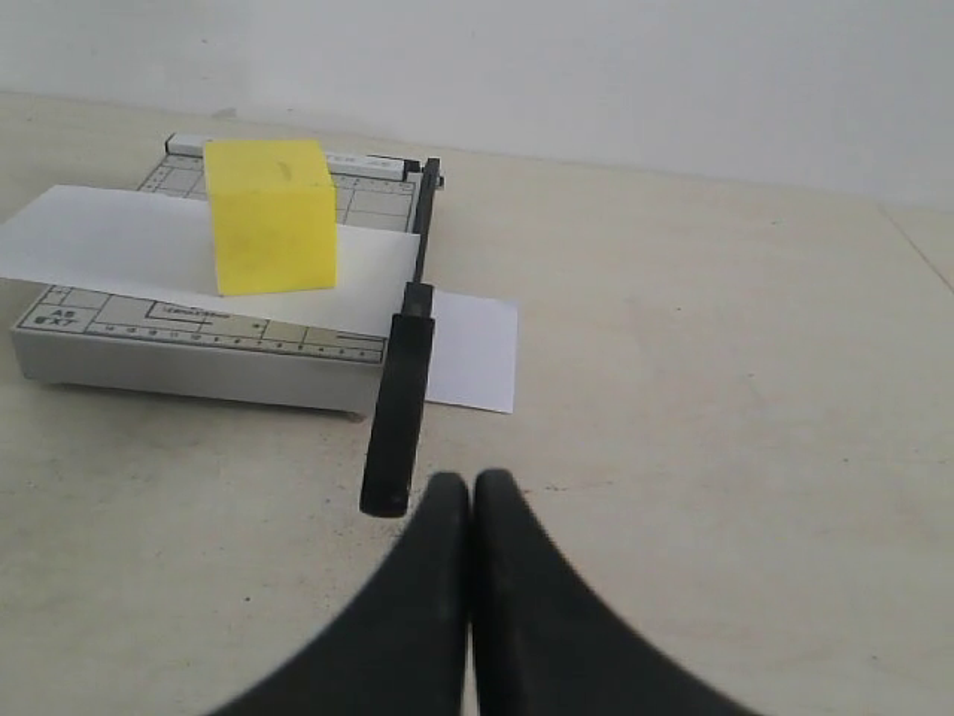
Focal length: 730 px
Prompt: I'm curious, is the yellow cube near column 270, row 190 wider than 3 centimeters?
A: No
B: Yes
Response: B: Yes

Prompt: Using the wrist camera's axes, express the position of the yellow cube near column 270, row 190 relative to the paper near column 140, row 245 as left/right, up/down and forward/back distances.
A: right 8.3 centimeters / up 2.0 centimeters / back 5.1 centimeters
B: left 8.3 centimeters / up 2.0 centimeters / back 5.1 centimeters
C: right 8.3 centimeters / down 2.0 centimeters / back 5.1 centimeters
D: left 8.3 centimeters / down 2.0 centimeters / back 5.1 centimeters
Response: A: right 8.3 centimeters / up 2.0 centimeters / back 5.1 centimeters

